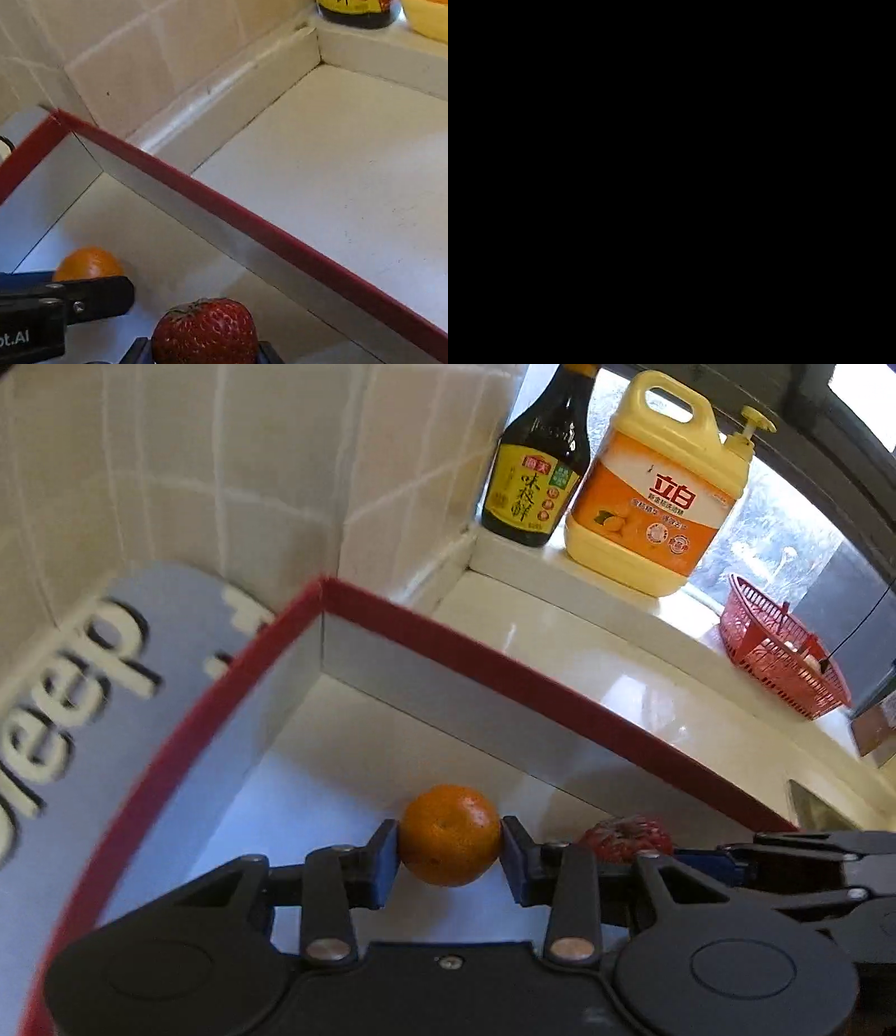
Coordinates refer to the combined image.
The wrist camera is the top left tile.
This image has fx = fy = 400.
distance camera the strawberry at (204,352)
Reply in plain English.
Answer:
Approximately 113 mm.
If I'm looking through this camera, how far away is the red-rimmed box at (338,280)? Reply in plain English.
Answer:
I'd say 133 mm.
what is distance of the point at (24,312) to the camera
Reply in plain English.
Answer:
Close to 107 mm.
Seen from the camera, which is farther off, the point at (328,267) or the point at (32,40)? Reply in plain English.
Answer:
That's the point at (32,40).
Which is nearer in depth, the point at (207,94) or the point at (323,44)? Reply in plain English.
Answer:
Looks like the point at (207,94).
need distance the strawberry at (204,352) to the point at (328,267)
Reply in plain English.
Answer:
It comes to 51 mm.
